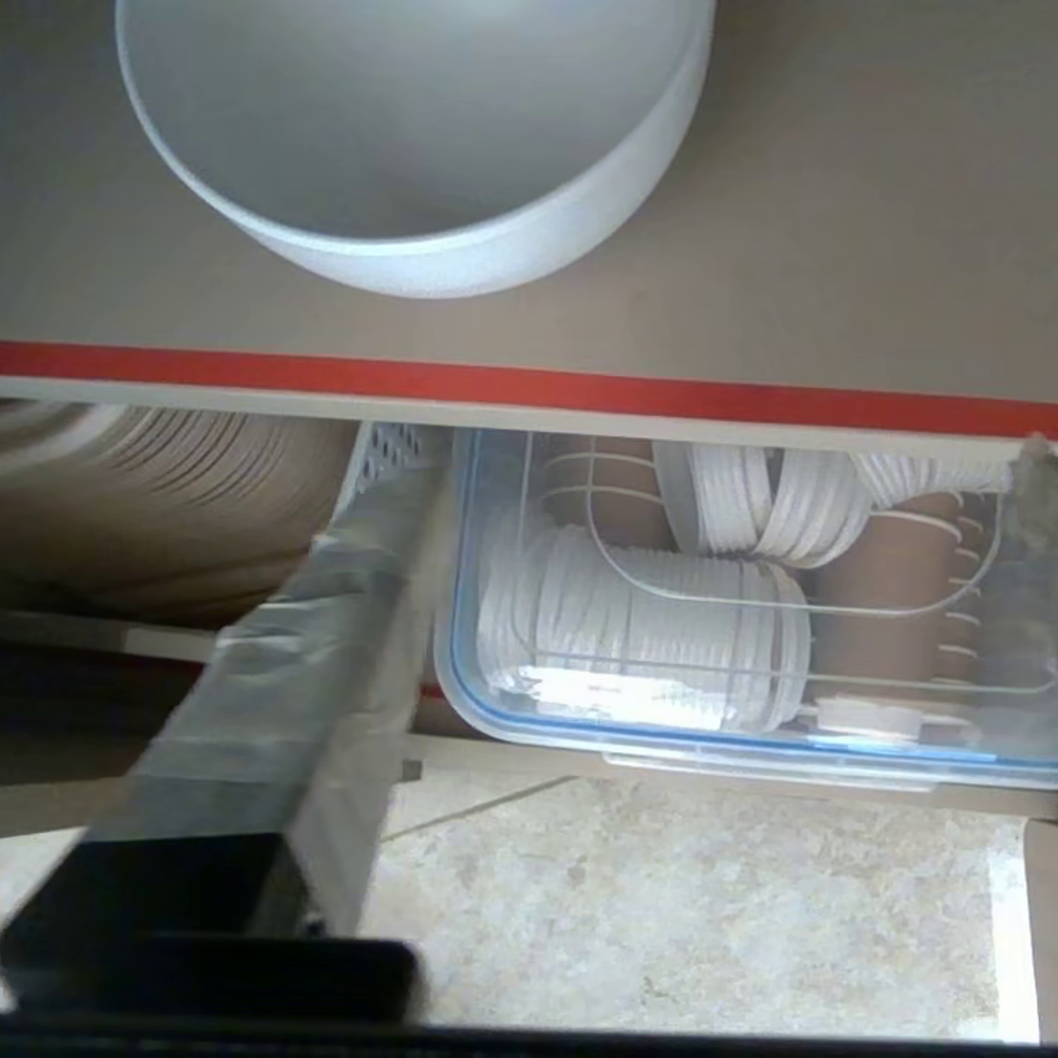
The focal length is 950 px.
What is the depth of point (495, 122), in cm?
22.9
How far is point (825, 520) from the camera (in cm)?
43.9
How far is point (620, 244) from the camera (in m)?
0.239
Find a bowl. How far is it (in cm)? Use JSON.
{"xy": [429, 141], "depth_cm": 22.7}
